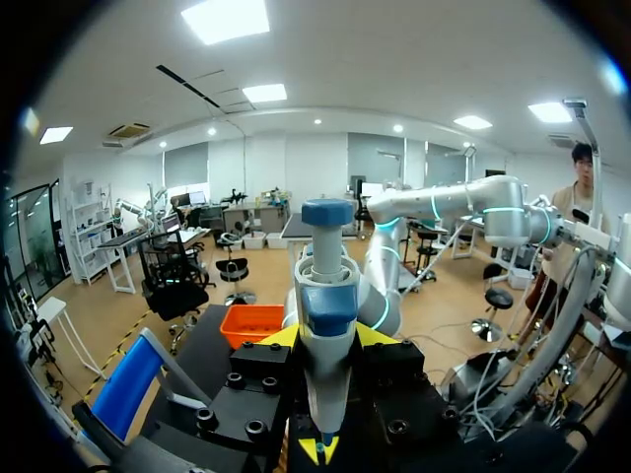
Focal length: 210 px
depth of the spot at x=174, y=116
237.9 cm

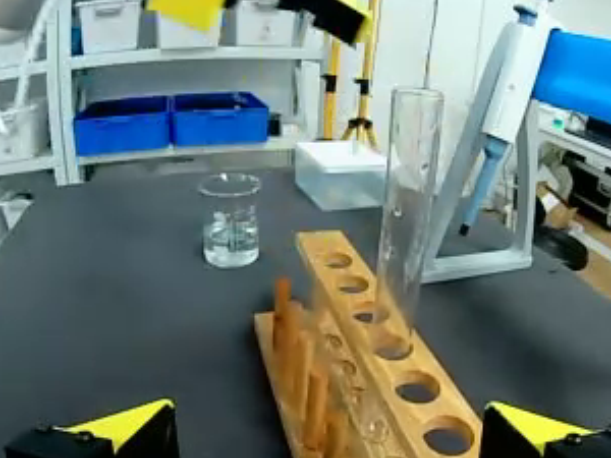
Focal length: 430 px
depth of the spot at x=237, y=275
42.4 cm

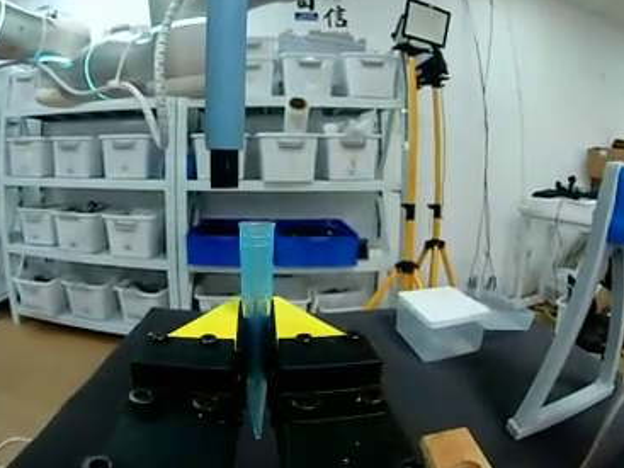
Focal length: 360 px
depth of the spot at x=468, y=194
242.2 cm

